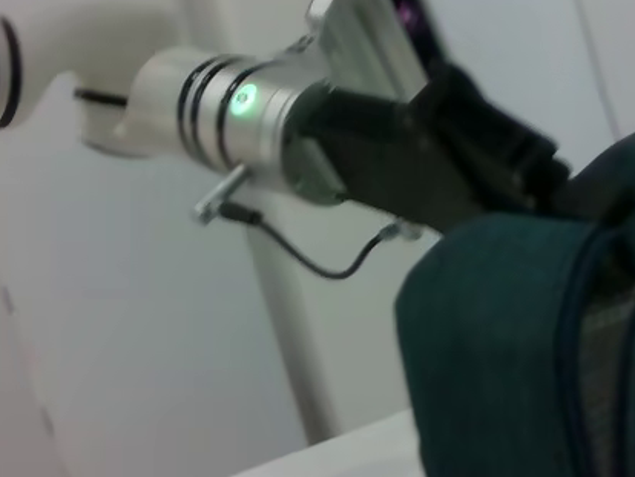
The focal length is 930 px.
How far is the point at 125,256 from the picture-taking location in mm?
1351

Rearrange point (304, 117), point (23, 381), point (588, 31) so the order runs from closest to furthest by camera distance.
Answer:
point (304, 117), point (588, 31), point (23, 381)

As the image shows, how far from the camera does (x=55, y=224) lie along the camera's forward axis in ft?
4.389

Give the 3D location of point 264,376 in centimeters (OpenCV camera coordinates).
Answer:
(-7.9, 20.6, 138.2)

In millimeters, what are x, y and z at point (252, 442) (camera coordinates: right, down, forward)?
(-97, 304, 1375)

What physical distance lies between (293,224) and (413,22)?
89.7cm

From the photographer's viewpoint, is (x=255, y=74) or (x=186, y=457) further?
(x=186, y=457)

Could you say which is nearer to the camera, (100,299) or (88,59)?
(88,59)

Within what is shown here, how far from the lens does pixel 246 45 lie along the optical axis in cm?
124.5

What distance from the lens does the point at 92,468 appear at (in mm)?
1342

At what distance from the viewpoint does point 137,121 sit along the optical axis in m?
0.469

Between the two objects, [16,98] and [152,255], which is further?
[152,255]

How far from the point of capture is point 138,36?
485 mm

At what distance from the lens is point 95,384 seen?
1.344 meters

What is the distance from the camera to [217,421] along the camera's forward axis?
1.368 meters

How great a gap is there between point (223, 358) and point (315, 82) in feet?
3.290

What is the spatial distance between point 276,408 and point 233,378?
80 mm

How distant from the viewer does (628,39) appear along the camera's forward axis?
0.650 m

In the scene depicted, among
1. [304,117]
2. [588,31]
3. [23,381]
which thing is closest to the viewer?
[304,117]

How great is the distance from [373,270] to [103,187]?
44.3 centimetres

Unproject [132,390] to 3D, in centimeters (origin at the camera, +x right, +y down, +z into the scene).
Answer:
(-26.7, 22.0, 135.1)

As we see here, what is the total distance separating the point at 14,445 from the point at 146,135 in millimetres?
988
